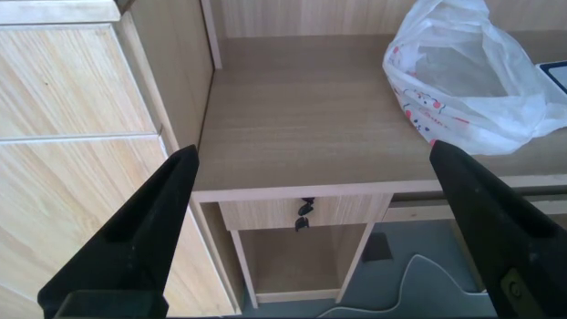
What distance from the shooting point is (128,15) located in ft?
0.92

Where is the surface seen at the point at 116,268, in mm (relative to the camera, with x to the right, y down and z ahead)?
(-41, 27, 74)

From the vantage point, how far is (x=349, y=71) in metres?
0.65

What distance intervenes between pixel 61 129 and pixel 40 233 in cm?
31.5

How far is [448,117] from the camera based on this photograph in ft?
1.53

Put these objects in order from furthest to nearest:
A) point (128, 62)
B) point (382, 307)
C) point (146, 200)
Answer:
1. point (382, 307)
2. point (128, 62)
3. point (146, 200)

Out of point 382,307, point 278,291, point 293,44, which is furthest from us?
point 382,307

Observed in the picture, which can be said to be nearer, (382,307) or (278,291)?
(278,291)

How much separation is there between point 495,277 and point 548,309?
1.7 centimetres

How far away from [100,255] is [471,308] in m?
1.23

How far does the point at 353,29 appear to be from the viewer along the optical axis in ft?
2.47

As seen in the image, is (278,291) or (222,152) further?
(278,291)

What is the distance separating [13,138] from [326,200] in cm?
43.9

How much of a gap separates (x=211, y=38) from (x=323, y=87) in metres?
0.24

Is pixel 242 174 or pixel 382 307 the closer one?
pixel 242 174

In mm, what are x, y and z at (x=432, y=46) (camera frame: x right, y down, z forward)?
(324, -246, 658)

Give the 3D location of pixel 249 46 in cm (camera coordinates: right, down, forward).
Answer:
(-8.0, -26.3, 71.5)

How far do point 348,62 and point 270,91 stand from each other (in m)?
0.20

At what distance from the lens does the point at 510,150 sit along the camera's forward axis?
44.7cm

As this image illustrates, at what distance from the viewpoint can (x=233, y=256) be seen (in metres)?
0.76

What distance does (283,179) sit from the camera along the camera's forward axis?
0.47 m

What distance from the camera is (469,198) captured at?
0.325 feet

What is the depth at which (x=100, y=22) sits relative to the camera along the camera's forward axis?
0.901 ft
